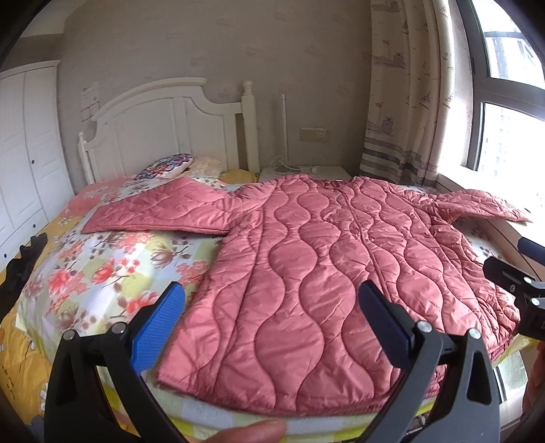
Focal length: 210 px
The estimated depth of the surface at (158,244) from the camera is 39.5 cm.
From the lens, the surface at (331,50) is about 93.1 cm away.
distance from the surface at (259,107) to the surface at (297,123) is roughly 25.5 cm
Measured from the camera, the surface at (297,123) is 119.0 cm away.
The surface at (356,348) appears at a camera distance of 19.0 cm.
